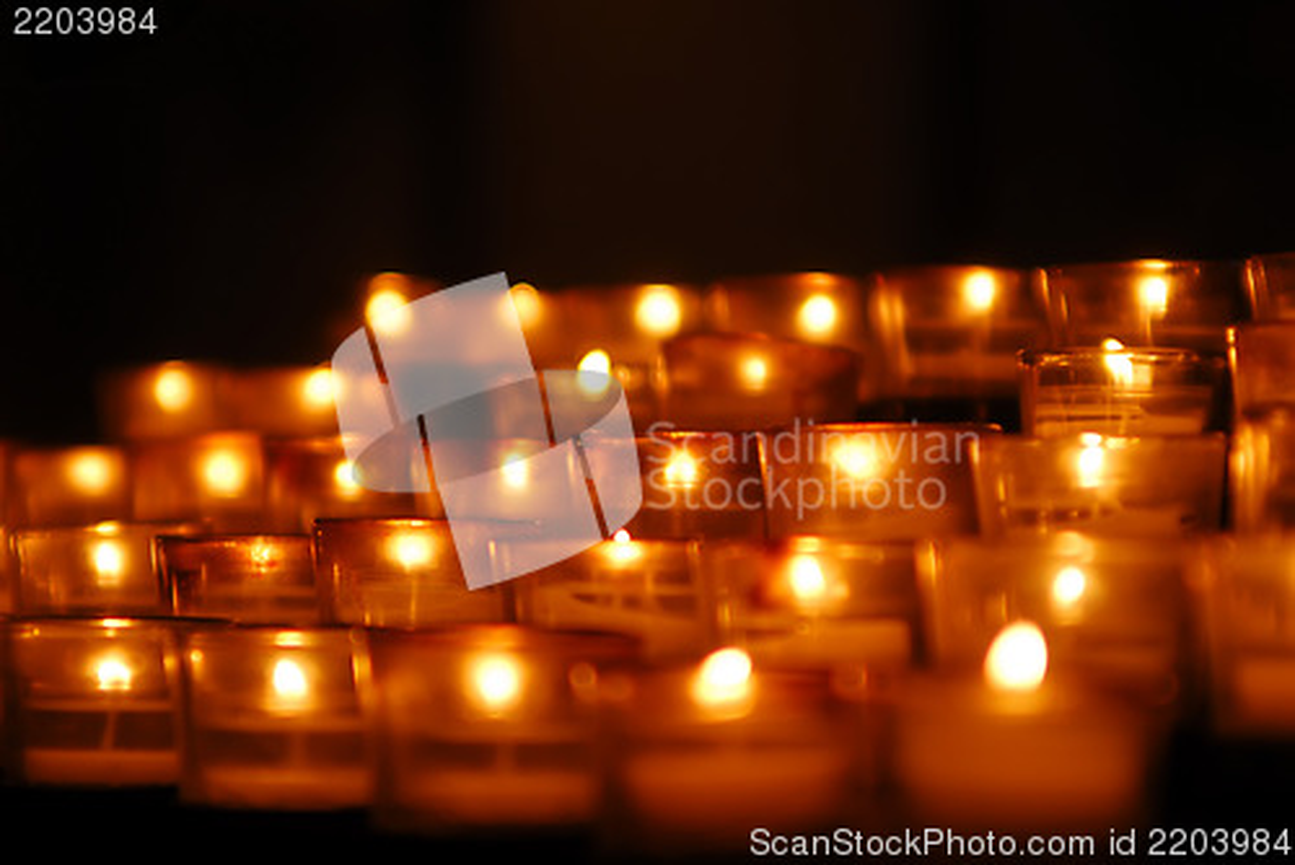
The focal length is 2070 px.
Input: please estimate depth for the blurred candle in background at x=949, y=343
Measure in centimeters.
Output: 66.0 centimeters
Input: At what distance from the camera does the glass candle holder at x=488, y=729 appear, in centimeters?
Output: 47.5 centimeters
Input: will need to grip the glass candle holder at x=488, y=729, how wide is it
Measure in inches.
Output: 1.9 inches
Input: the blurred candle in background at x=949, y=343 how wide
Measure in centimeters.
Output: 5.5 centimeters
